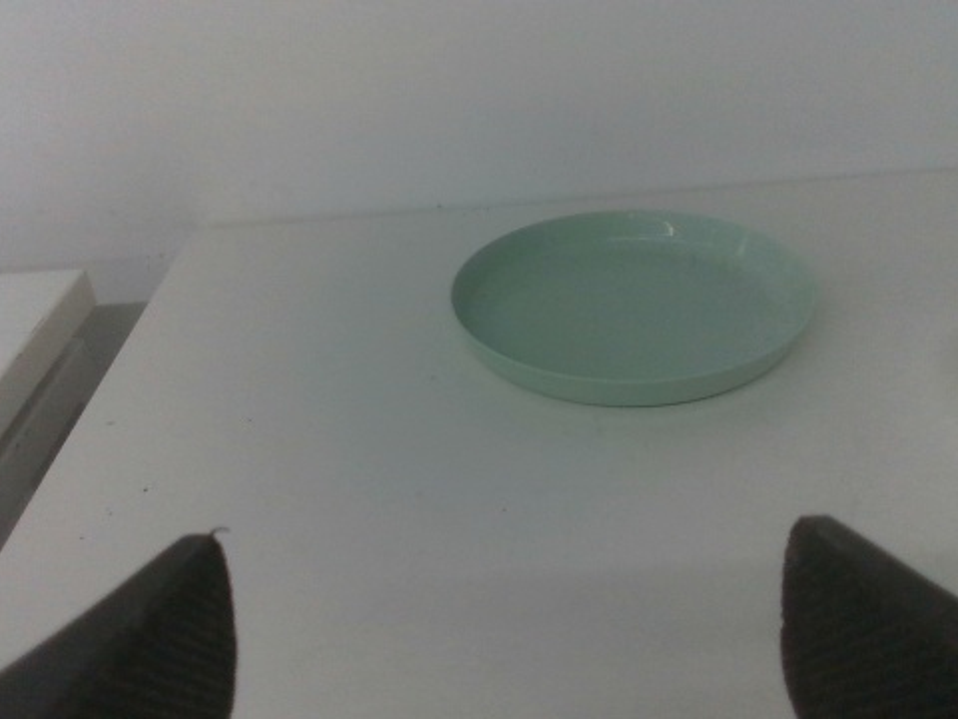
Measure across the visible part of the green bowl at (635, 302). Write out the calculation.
Real span ≈ 18.1 cm
Edge pixels: (454, 308), (813, 308)
Span in the image = 813 − 454 = 359 px
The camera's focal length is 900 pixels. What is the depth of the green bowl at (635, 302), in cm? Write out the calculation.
Distance = focal length × real span ÷ span in the image = 900 × 18.1 ÷ 359 = 45.4 cm
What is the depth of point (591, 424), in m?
0.397
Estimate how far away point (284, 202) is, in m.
0.622
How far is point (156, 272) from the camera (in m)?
0.650
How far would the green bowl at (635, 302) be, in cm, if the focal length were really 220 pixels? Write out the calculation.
Distance = focal length × real span ÷ span in the image = 220 × 18.1 ÷ 359 = 11.1 cm
